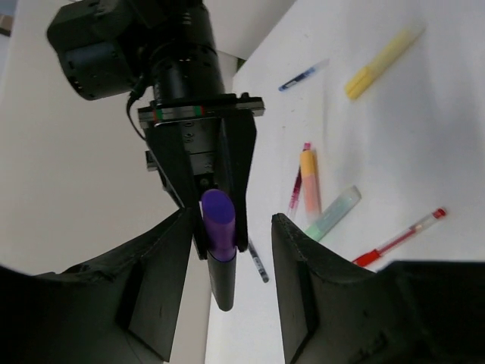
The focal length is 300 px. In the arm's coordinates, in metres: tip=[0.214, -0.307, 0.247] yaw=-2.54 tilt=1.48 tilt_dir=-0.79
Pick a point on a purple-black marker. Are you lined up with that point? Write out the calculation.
Purple-black marker: at (217, 206)
Spot straight below the gripper: (230, 217)
Error right in the image ≈ -0.002 m
Error up in the image ≈ 0.005 m
Image right, in the arm's axes = (cos(yaw), sin(yaw)) = (cos(-2.54), sin(-2.54)) = (-0.824, -0.566)
Image up, in the arm's axes = (-sin(yaw), cos(yaw)) = (0.566, -0.824)
Move = error right × image right + error up × image up = -0.002 × (-0.824, -0.566) + 0.005 × (0.566, -0.824) = (0.004, -0.003) m
Goal = tip + move = (0.214, -0.307) + (0.004, -0.003) = (0.218, -0.310) m
Length of the move = √(0.004² + (-0.003)²) = 0.005 m
Lined up (within 0.02 m)? 0.005 < 0.02, so yes
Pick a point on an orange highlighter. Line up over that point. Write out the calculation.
Orange highlighter: at (307, 158)
Spot straight below the gripper: (230, 217)
Error right in the image ≈ -0.181 m (measured in the arm's xy plane; from this camera angle, the point appears right of the landing spot)
Error up in the image ≈ 0.201 m
Image right, in the arm's axes = (cos(yaw), sin(yaw)) = (cos(-2.54), sin(-2.54)) = (-0.824, -0.566)
Image up, in the arm's axes = (-sin(yaw), cos(yaw)) = (0.566, -0.824)
Move = error right × image right + error up × image up = -0.181 × (-0.824, -0.566) + 0.201 × (0.566, -0.824) = (0.263, -0.063) m
Goal = tip + move = (0.214, -0.307) + (0.263, -0.063) = (0.477, -0.370) m
Length of the move = √(0.263² + (-0.063)²) = 0.270 m
Lined up before moving (within 0.02 m)? 0.270 ≥ 0.02, so no
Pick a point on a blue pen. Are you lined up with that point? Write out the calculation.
Blue pen: at (322, 64)
Spot straight below the gripper: (230, 217)
Error right in the image ≈ -0.126 m (measured in the arm's xy plane; from this camera angle, the point appears right of the landing spot)
Error up in the image ≈ 0.364 m
Image right, in the arm's axes = (cos(yaw), sin(yaw)) = (cos(-2.54), sin(-2.54)) = (-0.824, -0.566)
Image up, in the arm's axes = (-sin(yaw), cos(yaw)) = (0.566, -0.824)
Move = error right × image right + error up × image up = -0.126 × (-0.824, -0.566) + 0.364 × (0.566, -0.824) = (0.310, -0.229) m
Goal = tip + move = (0.214, -0.307) + (0.310, -0.229) = (0.524, -0.536) m
Length of the move = √(0.310² + (-0.229)²) = 0.385 m
Lined up (within 0.02 m)? 0.385 ≥ 0.02, so no
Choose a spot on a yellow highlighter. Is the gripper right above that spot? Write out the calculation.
Yellow highlighter: at (366, 76)
Spot straight below the gripper: (230, 217)
Error right in the image ≈ -0.050 m (measured in the arm's xy plane; from this camera angle, the point appears right of the landing spot)
Error up in the image ≈ 0.258 m
Image right, in the arm's axes = (cos(yaw), sin(yaw)) = (cos(-2.54), sin(-2.54)) = (-0.824, -0.566)
Image up, in the arm's axes = (-sin(yaw), cos(yaw)) = (0.566, -0.824)
Move = error right × image right + error up × image up = -0.050 × (-0.824, -0.566) + 0.258 × (0.566, -0.824) = (0.187, -0.184) m
Goal = tip + move = (0.214, -0.307) + (0.187, -0.184) = (0.401, -0.491) m
Length of the move = √(0.187² + (-0.184)²) = 0.262 m
Lined up (within 0.02 m)? 0.262 ≥ 0.02, so no
